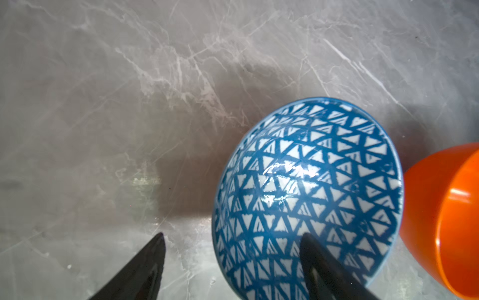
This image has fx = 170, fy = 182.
Measured directly from the gripper's fingertips, is the orange bowl near column 429, row 191 more than 30 cm away? Answer yes or no. Answer: no
From the patterned bowl near column 311, row 176, is the gripper toward the left or right edge of the image? Answer: left
